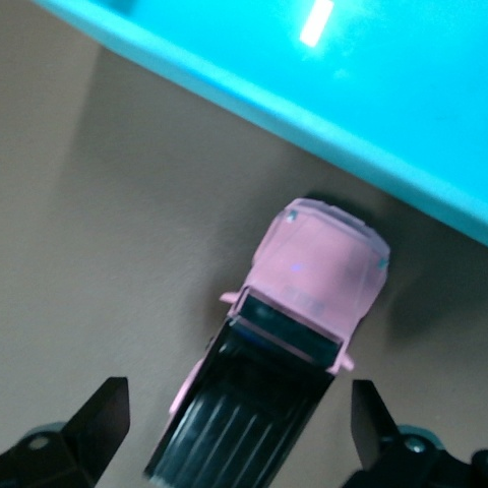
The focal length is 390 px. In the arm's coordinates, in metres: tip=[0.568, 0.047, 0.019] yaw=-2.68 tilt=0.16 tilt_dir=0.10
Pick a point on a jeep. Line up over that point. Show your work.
Jeep: pixel (314, 273)
Going straight down, the gripper lands at: (244, 388)
Gap right in the picture: about 0.030 m
Gap up in the picture: about 0.052 m
Picture right, in the arm's axes = (cos(yaw), sin(yaw)) = (cos(-2.68), sin(-2.68)) = (-0.895, -0.445)
Picture up, in the arm's axes = (-sin(yaw), cos(yaw)) = (0.445, -0.895)
Move = gap right * picture right + gap up * picture up = 0.030 * (-0.895, -0.445) + 0.052 * (0.445, -0.895) = (-0.004, -0.060) m
Goal = tip + move = (0.568, 0.047) + (-0.004, -0.060) = (0.564, -0.013) m
Length of the move = sqrt((-0.004)^2 + (-0.060)^2) = 0.060 m
Already lined up (within 0.02 m)? 0.060 >= 0.02, so no
